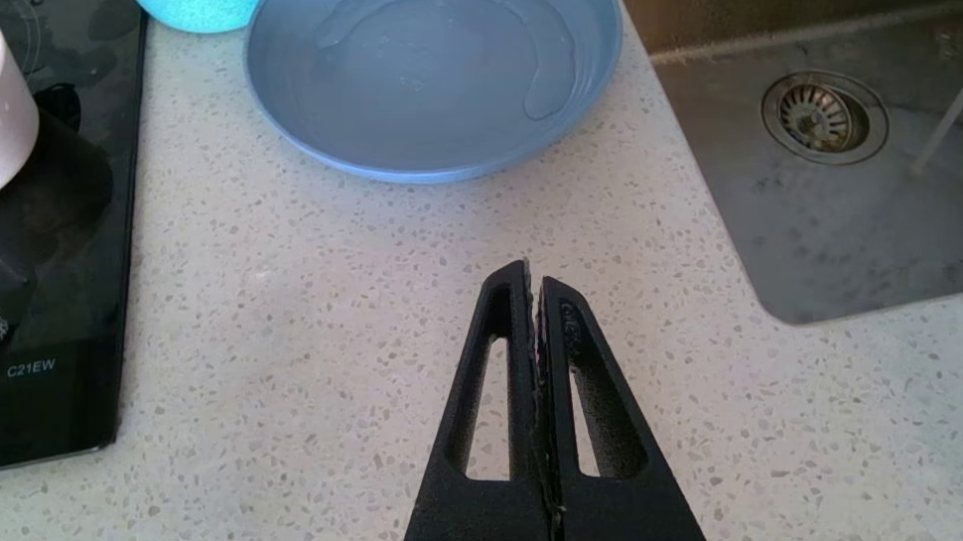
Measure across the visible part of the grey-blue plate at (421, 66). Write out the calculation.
Real span ≈ 20.1 cm
Endpoints: (246, 66), (615, 66)
Span in pixels = 615 - 246 = 369 px
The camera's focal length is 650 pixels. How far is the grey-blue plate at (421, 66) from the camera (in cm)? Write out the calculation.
Depth = focal length · real span / span in pixels = 650 · 20.1 / 369 = 35.4 cm
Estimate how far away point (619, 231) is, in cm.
31.4
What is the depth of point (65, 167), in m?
0.35
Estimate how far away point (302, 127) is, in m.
0.34
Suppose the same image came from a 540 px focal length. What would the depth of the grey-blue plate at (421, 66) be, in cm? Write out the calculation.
Depth = focal length · real span / span in pixels = 540 · 20.1 / 369 = 29.4 cm
